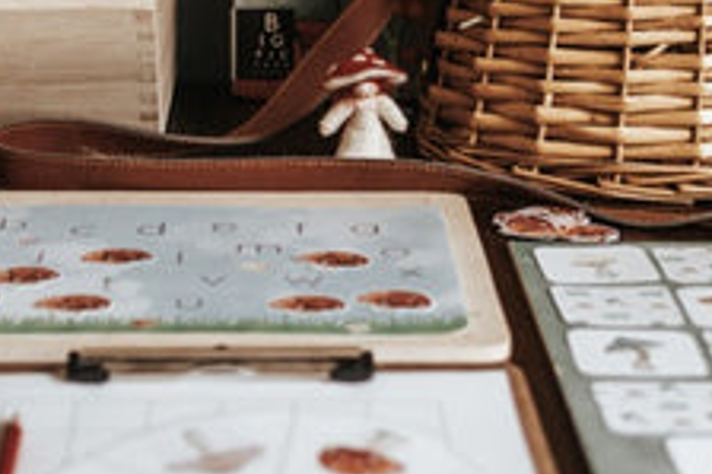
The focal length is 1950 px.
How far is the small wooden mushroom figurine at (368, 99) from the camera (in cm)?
132.6
